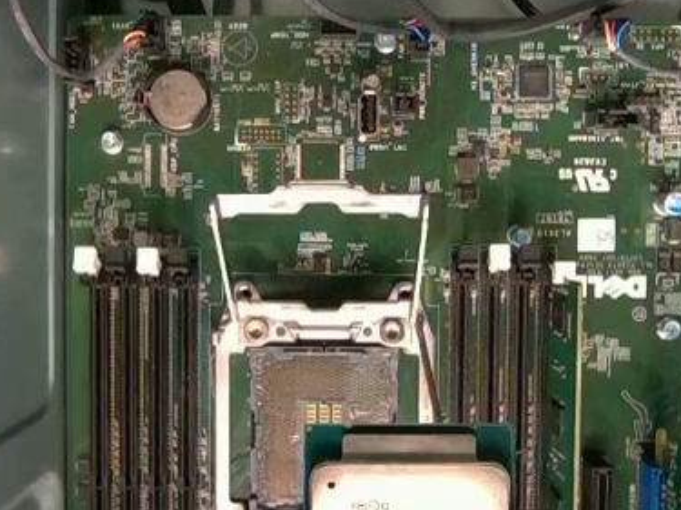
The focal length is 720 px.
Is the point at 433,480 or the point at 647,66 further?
the point at 647,66

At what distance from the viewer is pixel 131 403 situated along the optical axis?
25.0 centimetres

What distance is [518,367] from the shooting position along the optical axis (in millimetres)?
247

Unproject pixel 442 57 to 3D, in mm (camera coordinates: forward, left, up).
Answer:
(246, -35, 69)

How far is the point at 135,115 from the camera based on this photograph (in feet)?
0.817

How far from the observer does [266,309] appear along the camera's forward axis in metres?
0.240

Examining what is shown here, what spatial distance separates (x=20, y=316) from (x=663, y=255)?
0.701 feet

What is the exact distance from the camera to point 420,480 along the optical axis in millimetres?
145

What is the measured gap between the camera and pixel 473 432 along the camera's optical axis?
0.490 ft

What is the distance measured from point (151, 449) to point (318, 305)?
76mm

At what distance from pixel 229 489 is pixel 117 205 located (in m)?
0.106

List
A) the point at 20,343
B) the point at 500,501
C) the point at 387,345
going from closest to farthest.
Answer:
the point at 500,501 → the point at 20,343 → the point at 387,345

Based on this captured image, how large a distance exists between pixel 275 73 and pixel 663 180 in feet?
0.461

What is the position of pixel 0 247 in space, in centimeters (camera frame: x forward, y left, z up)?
(21.0, 9.9, 0.2)

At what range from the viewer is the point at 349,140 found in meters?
0.248

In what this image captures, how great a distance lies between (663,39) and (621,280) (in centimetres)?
8.5

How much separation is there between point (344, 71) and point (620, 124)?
95 mm

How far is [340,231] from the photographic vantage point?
25.0cm

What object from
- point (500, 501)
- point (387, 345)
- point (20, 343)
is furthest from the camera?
point (387, 345)

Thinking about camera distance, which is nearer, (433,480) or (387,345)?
(433,480)

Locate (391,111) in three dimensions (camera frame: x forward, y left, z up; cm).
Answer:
(24.6, -1.8, 4.9)

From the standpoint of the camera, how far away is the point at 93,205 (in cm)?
25.1

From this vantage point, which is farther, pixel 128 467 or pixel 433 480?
pixel 128 467
